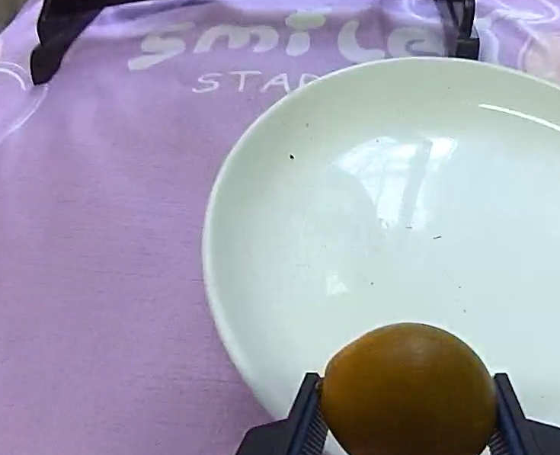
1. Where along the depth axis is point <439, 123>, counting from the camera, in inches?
10.1 inches
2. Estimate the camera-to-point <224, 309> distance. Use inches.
6.4 inches
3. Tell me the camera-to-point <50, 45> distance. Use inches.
13.8 inches
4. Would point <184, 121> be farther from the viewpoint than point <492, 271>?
yes
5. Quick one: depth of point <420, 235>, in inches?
8.4 inches
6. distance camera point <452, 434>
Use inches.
3.4 inches
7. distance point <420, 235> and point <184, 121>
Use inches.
6.2 inches
